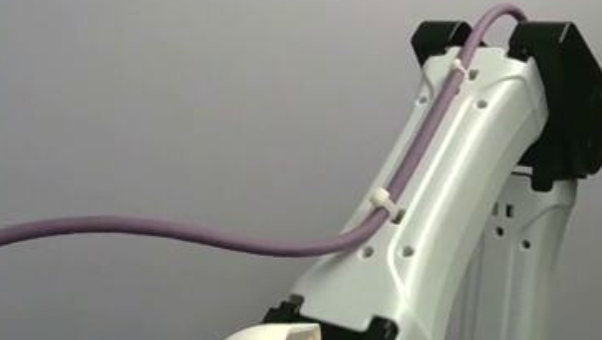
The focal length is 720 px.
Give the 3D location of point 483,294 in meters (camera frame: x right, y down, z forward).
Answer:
(0.113, 0.077, 0.439)

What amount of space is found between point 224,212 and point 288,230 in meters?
0.073

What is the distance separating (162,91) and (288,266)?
23.4cm

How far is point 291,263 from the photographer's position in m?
0.792

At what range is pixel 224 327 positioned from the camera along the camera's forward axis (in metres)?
0.809

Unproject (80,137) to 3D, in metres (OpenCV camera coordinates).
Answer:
(-0.239, -0.036, 0.814)

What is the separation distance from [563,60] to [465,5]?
0.388m

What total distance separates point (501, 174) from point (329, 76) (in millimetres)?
425

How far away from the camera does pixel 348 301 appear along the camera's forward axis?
30.4cm

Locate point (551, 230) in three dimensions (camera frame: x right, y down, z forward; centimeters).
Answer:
(15.2, 3.6, 42.4)

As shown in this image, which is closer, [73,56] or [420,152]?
[420,152]

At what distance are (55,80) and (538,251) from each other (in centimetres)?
58.4

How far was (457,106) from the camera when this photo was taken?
35.7cm

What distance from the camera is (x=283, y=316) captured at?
312 millimetres

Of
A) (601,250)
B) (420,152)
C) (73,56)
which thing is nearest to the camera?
(420,152)

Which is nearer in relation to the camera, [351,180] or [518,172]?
[518,172]

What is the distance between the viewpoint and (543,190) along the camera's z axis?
419 millimetres

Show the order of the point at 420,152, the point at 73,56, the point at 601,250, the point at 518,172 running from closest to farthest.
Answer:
1. the point at 420,152
2. the point at 518,172
3. the point at 601,250
4. the point at 73,56

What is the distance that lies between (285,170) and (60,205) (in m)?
0.253

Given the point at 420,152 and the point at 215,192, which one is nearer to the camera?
the point at 420,152

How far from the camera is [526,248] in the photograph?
42.9cm

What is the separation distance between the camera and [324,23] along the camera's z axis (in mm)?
762

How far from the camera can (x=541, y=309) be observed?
0.432 metres
